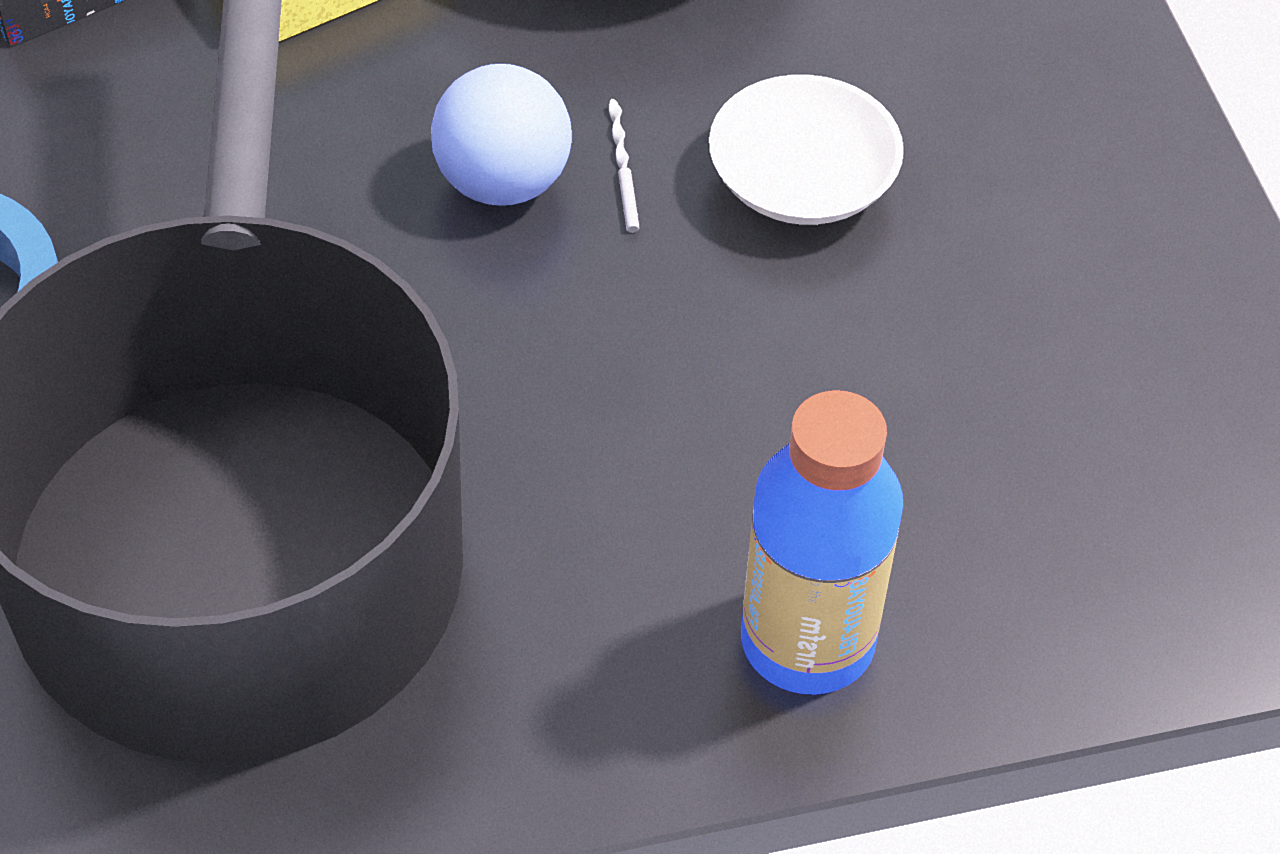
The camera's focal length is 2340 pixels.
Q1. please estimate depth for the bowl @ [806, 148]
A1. 97.7 cm

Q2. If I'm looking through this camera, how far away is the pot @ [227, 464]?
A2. 87.6 cm

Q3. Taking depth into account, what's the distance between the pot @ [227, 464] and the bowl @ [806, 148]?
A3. 27.8 cm

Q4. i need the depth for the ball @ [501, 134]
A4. 91.7 cm

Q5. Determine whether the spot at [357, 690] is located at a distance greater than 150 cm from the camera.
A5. No

